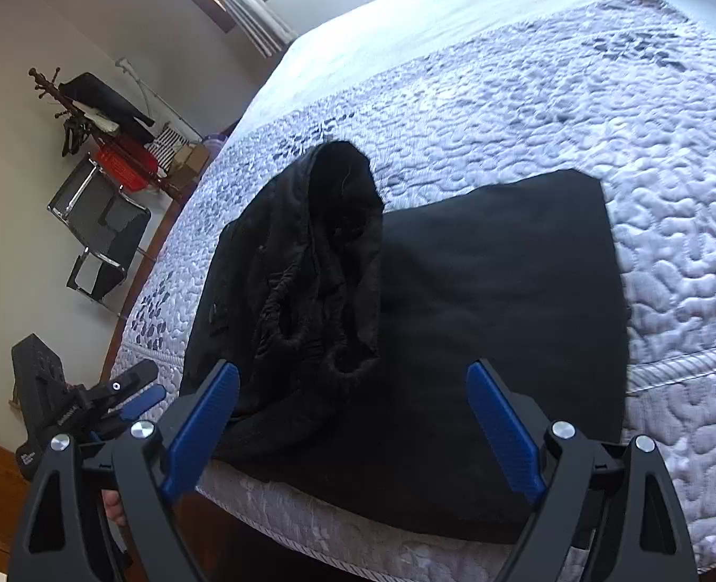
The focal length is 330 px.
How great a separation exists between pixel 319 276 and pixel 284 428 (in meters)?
0.10

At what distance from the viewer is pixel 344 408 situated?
0.19m

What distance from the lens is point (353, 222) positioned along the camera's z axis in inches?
7.87

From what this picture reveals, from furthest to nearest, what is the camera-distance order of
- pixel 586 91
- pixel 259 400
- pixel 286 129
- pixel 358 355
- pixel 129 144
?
pixel 129 144
pixel 286 129
pixel 586 91
pixel 259 400
pixel 358 355

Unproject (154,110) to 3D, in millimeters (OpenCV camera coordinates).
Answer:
(-1662, -1450, 1951)

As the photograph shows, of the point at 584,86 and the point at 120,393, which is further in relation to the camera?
the point at 584,86

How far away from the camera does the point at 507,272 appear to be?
0.550ft

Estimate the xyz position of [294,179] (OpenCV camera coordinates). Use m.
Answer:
(-0.038, -0.067, 0.186)

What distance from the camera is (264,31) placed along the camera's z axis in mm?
1476

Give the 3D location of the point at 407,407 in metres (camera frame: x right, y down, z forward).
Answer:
(0.027, 0.065, 0.172)

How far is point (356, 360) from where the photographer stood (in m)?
0.18

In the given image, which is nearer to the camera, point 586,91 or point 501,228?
point 501,228

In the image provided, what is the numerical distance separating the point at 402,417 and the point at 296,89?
964 mm

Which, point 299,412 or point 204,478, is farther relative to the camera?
point 204,478

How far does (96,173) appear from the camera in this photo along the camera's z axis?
1.25 m

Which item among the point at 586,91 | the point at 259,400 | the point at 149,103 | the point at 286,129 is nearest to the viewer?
the point at 259,400

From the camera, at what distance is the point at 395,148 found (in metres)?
0.39

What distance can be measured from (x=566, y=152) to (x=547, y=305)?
19.4cm

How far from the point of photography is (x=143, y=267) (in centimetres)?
199.4

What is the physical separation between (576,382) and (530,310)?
4.6cm

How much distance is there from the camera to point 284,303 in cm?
18.2

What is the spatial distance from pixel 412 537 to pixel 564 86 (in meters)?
0.48

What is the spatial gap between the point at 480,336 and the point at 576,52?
47.0 centimetres
